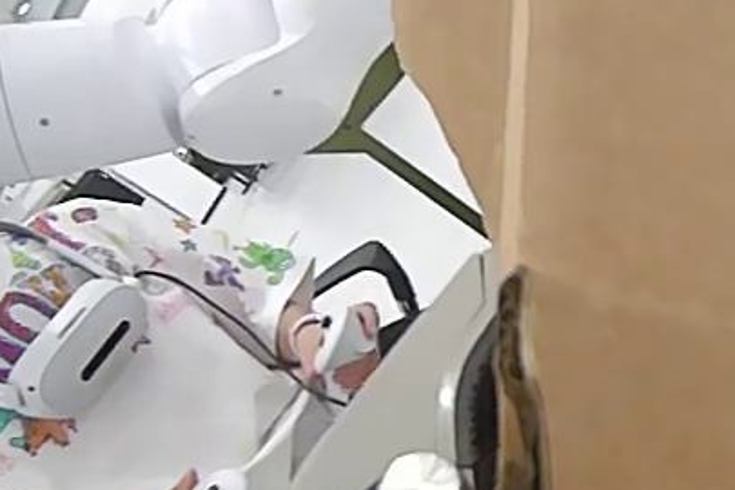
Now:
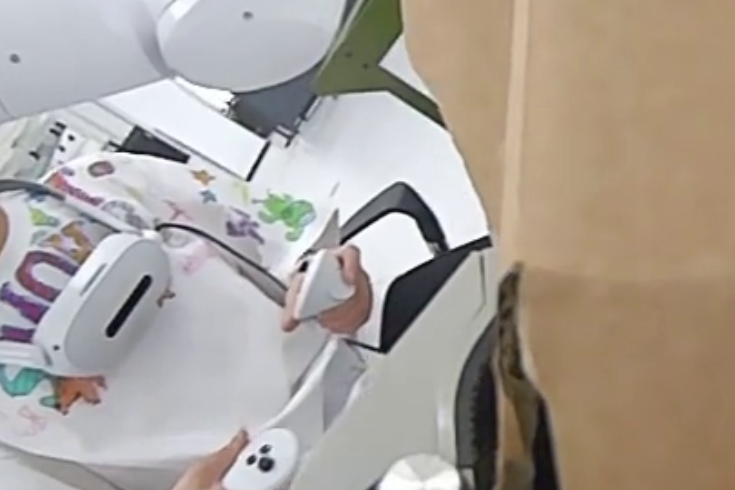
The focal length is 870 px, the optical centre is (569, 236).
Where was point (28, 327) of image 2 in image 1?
[3, 367]
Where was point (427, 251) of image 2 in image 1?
[398, 309]
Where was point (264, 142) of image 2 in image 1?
[220, 188]
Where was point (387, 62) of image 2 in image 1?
[370, 123]
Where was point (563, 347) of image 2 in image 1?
moved
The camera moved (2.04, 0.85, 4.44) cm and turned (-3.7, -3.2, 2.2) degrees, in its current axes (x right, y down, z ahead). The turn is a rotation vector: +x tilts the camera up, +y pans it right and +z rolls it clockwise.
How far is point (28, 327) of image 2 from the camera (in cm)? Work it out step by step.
Match in image 1: (3, 367)
Lens distortion: too large to triangulate
Depth ≈ 79.0 cm
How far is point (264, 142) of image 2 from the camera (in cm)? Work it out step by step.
Match in image 1: (220, 188)
Lens distortion: small
Without the rotation = (220, 188) rotated by (3.7, 3.2, -2.2) degrees = (271, 145)
Shift in x = 271 − 264 = 7 px, too small to triangulate
Depth ≈ 475.3 cm
